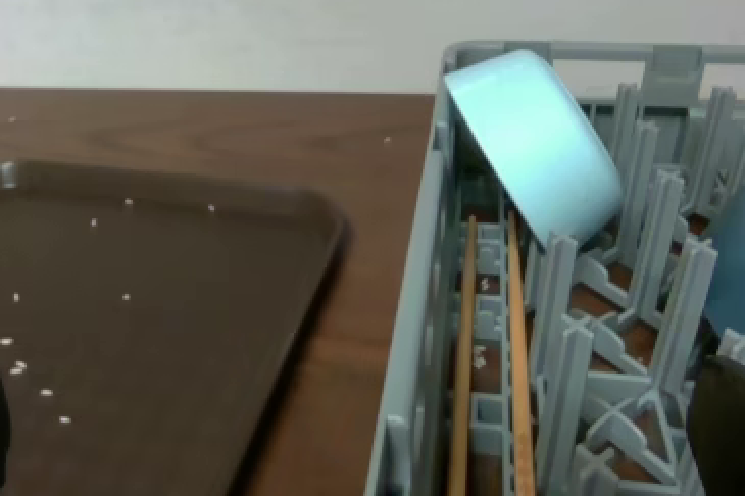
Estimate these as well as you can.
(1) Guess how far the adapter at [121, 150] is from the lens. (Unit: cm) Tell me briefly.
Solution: No adapter in view, so I can't say.
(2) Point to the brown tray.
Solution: [176, 341]
